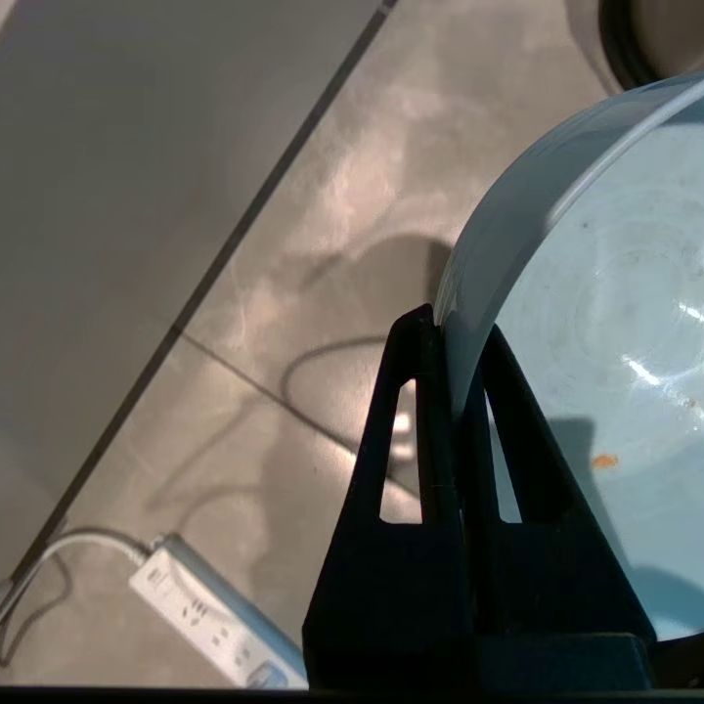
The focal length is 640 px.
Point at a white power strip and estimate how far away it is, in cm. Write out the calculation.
Pixel: (177, 583)
Edge pixels: (200, 651), (246, 601)
Apparent size = √((246 - 200)² + (651 - 601)²) = 68 px
True size ≈ 6.3 cm
Depth = focal length × true size / apparent size = 640 × 6.3 / 68 = 59.3 cm
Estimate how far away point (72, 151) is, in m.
0.266
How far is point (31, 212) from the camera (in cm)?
26.9
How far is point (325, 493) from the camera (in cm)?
62.7
